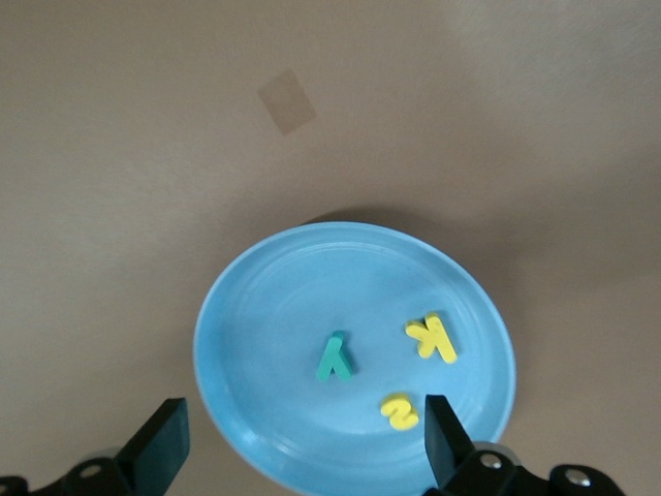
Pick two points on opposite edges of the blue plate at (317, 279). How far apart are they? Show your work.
Actual span ~ 19.7 cm
Opposite edges: (194, 359), (513, 359)
Apparent span = 513 - 194 = 319 px
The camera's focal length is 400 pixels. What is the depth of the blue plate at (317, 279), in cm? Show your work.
Depth = focal length * actual span / apparent span = 400 * 19.7 / 319 = 24.7 cm
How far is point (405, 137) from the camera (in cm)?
22.5
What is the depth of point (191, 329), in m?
0.285
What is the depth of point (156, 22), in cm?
22.8
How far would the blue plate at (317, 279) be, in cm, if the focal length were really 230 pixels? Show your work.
Depth = focal length * actual span / apparent span = 230 * 19.7 / 319 = 14.2 cm
